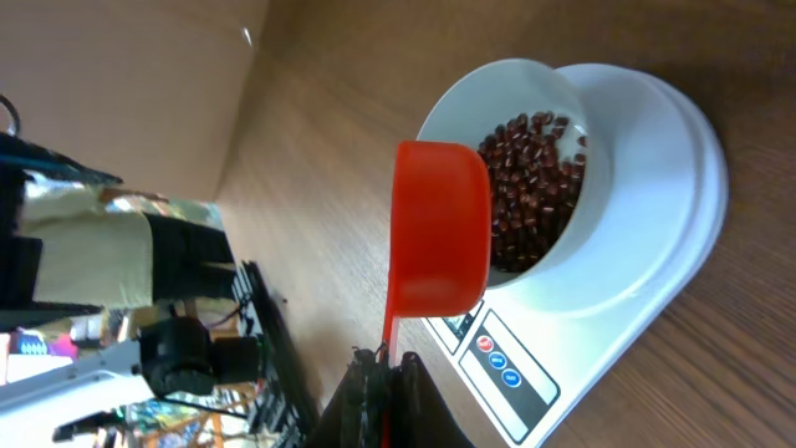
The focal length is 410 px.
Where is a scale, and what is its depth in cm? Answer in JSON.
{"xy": [556, 321], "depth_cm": 23.2}
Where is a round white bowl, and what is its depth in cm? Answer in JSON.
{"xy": [510, 87], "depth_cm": 22.4}
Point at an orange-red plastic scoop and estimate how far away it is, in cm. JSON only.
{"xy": [440, 237], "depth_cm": 10.1}
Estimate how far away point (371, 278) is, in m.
0.425
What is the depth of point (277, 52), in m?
0.751
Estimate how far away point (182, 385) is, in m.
0.471
